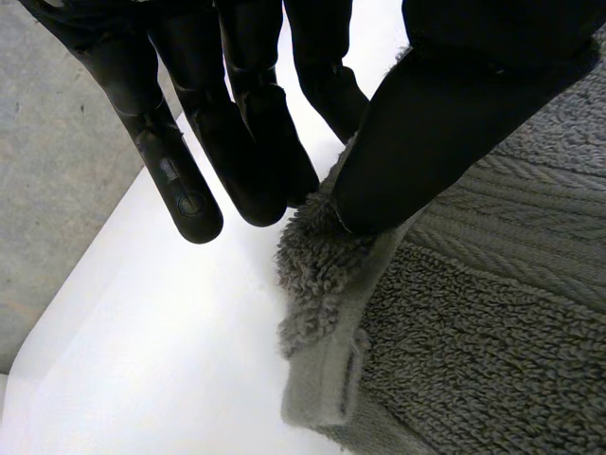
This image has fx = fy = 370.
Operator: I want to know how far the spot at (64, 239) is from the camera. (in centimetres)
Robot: 50.1 centimetres
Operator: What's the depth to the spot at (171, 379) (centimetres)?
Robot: 24.1 centimetres
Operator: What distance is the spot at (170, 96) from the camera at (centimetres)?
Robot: 51.3 centimetres
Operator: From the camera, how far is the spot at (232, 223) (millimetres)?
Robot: 280 millimetres
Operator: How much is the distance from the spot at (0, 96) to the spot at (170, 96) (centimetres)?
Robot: 18.9 centimetres
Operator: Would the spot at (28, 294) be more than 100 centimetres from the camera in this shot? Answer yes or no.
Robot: no
